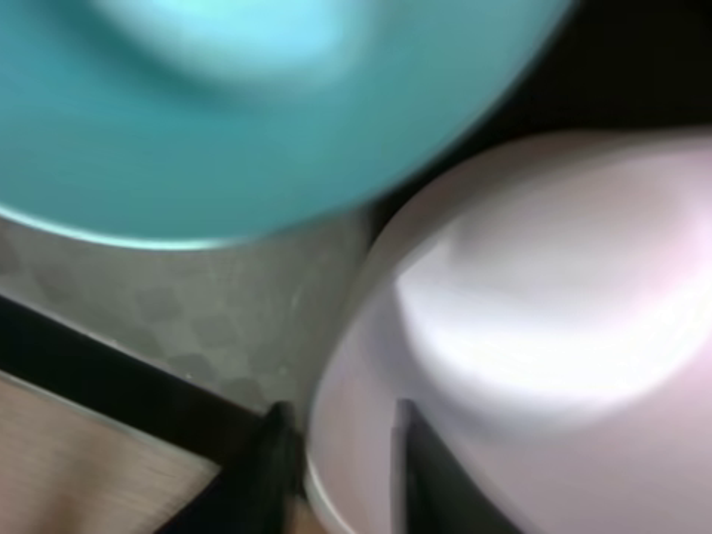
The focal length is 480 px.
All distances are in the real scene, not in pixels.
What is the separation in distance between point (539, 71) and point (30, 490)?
219mm

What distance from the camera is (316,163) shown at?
3.35 inches

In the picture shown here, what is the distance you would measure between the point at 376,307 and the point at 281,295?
27 mm

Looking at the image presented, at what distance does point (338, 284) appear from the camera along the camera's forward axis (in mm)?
133

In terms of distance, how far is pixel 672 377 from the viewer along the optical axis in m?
0.135

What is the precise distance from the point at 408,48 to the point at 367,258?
0.180 feet

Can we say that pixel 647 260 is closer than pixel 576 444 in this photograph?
Yes

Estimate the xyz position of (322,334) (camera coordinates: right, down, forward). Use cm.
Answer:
(-1.0, 2.0, 14.1)

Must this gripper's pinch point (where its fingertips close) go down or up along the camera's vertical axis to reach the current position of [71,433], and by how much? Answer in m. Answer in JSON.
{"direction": "down", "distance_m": 0.023}

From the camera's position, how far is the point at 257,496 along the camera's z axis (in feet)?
0.204

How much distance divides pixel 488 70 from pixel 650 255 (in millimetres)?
77

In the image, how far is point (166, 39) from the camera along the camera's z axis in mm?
101

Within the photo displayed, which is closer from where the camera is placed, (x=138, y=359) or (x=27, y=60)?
(x=27, y=60)

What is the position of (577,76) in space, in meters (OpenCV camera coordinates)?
(0.049, -0.042, 0.108)

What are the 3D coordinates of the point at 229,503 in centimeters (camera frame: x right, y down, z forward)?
(-1.6, 3.0, 6.0)

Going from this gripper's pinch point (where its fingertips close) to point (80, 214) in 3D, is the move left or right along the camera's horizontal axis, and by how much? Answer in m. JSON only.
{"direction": "left", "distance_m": 0.041}

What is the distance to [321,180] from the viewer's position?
0.080m

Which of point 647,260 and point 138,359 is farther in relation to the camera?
point 138,359

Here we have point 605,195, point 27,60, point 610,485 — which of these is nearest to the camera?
point 27,60

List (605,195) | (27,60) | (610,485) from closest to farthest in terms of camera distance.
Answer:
(27,60), (605,195), (610,485)

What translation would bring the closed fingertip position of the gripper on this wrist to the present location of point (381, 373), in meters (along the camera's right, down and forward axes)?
(0.011, -0.005, 0.037)

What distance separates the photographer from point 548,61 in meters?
0.107

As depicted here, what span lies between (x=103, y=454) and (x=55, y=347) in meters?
0.049

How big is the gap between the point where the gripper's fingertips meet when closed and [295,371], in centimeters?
5.5

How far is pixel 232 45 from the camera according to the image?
10.2cm

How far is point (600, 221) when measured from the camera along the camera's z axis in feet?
0.381

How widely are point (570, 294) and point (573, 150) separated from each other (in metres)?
0.037
